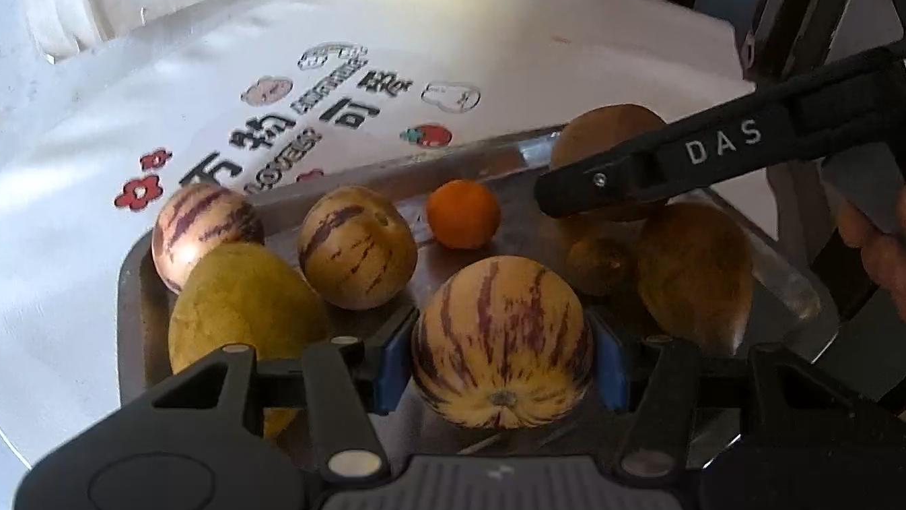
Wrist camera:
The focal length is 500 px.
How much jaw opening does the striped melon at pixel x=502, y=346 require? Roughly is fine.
That'd be about 47 millimetres.
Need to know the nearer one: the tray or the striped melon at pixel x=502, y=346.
Pretty sure it's the striped melon.
